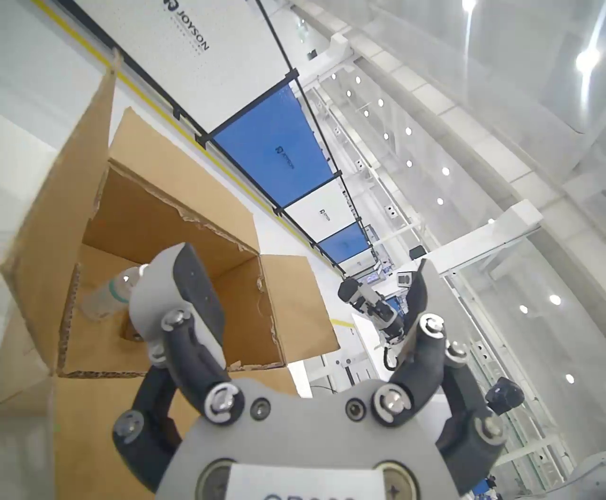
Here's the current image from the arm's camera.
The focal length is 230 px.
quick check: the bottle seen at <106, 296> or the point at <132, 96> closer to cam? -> The bottle seen at <106, 296>.
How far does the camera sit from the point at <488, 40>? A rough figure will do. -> Around 11 feet.
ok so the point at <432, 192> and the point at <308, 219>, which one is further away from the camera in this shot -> The point at <432, 192>.
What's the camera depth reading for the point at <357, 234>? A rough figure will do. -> Around 16 feet.
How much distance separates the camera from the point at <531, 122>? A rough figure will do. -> Around 12 feet.
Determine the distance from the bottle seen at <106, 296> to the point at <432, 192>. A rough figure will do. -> Around 24 feet.
